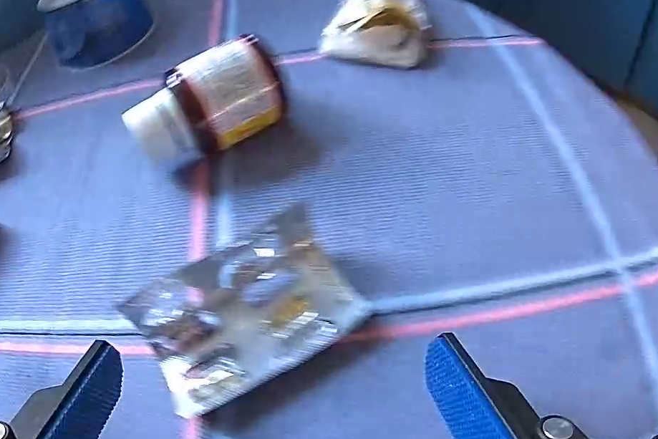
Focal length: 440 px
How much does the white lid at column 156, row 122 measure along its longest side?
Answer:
Approximately 0.033 m
